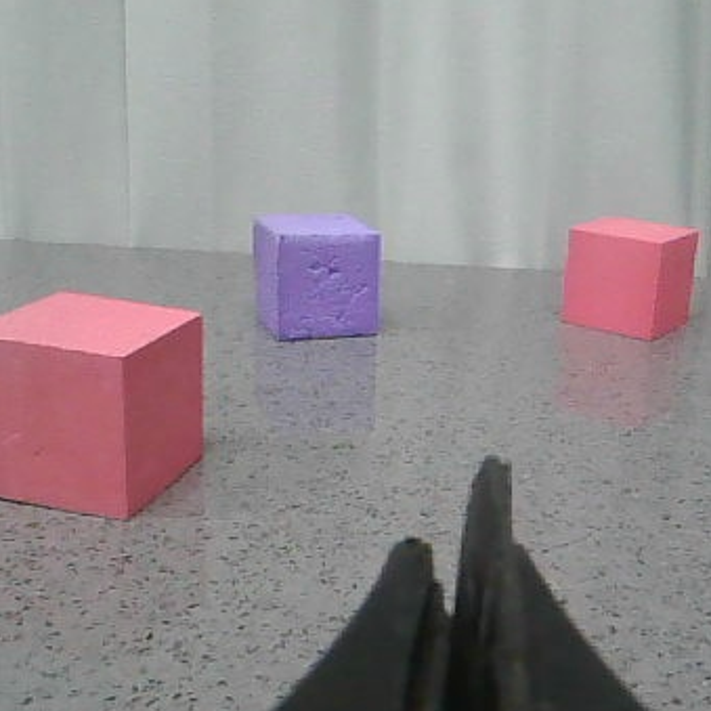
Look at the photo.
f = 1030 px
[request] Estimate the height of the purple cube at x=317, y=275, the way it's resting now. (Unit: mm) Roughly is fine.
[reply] 60 mm
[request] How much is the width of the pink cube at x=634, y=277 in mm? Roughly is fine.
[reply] 80 mm
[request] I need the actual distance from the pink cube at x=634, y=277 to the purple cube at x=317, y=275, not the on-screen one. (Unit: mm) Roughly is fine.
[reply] 188 mm
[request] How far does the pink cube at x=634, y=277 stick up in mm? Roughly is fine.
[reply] 60 mm
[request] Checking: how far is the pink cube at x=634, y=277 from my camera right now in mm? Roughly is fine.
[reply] 615 mm
